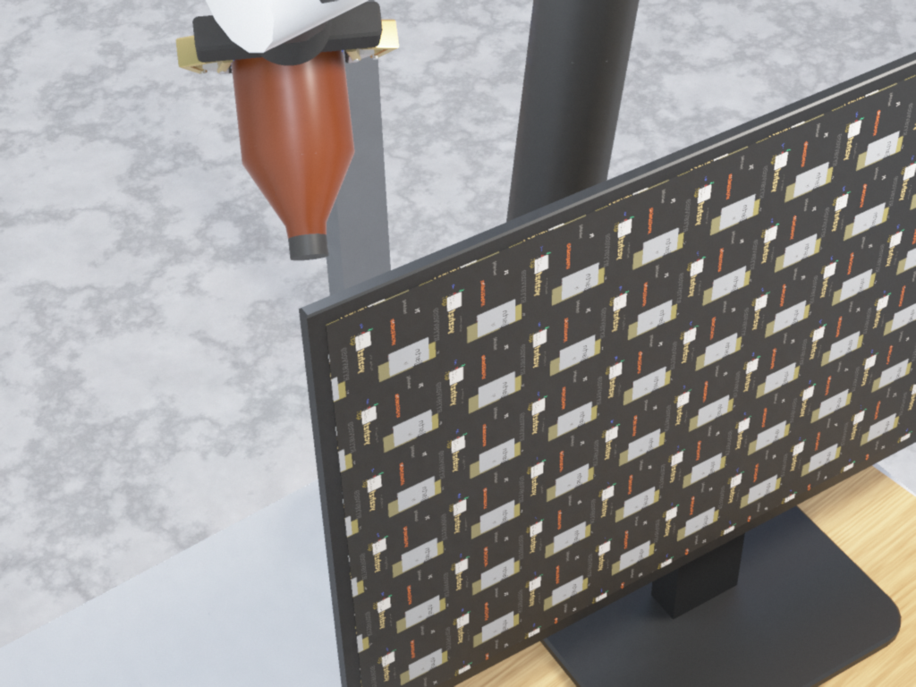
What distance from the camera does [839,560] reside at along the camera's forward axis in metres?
1.193

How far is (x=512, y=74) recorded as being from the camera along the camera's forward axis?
316.9 cm

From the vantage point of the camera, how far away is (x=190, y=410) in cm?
256.0

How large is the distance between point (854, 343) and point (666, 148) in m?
1.984

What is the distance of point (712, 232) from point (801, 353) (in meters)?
0.155

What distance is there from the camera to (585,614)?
3.513 feet

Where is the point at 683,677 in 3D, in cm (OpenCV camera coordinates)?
(14.8, 22.0, 112.5)

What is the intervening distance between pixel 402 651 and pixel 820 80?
92.85 inches

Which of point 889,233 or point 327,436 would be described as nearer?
point 327,436

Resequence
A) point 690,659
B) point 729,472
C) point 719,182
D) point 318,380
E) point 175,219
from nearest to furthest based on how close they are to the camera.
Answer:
point 318,380 → point 719,182 → point 729,472 → point 690,659 → point 175,219

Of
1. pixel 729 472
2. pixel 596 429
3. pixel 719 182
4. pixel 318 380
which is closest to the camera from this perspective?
pixel 318 380

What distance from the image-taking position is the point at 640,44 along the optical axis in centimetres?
323.3

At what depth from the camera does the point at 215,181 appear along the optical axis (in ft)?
9.701

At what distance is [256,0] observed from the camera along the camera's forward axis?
106.3 centimetres

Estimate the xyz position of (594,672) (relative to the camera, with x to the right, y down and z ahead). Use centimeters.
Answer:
(9.0, 21.7, 112.9)

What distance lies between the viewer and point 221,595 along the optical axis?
1.194 m

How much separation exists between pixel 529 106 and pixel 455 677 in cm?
35.3

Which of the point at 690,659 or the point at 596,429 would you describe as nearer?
the point at 596,429

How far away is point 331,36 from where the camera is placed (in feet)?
4.061

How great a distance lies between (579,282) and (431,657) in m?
0.266

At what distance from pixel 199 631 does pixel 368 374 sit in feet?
1.372

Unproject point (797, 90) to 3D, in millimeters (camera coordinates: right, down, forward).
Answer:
(618, -460, 3116)
